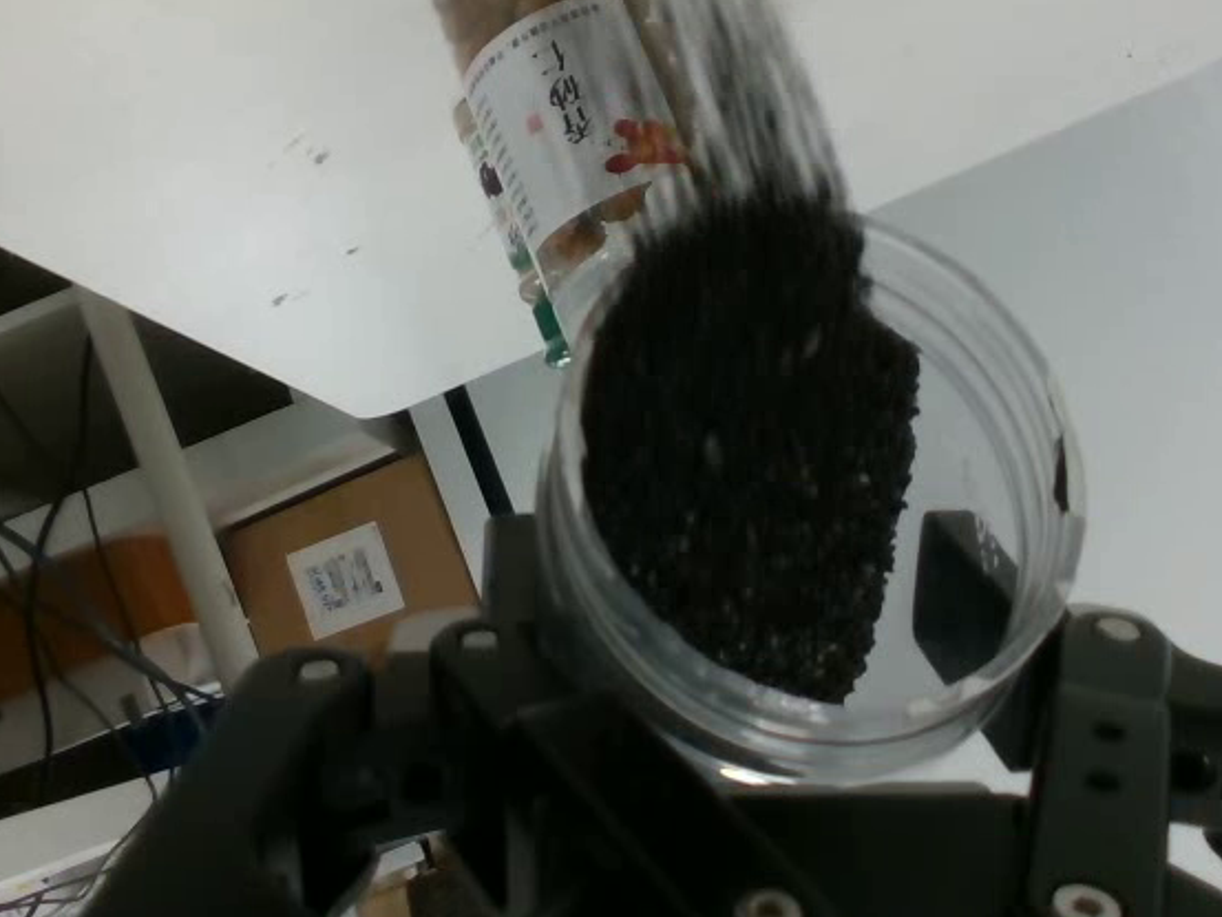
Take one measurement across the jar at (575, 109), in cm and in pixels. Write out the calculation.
True size ≈ 5.8 cm
Opposite edges: (487, 143), (677, 70)
Size in the image = √((677 - 487)² + (143 - 70)²) = 204 px
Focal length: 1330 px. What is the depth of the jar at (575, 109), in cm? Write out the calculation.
Depth = focal length × true size / size in the image = 1330 × 5.8 / 204 = 37.8 cm
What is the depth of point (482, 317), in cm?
73.8
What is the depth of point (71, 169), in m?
0.421
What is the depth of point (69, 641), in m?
1.246
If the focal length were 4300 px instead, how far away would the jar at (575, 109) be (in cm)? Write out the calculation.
Depth = focal length × true size / size in the image = 4300 × 5.8 / 204 = 122.3 cm
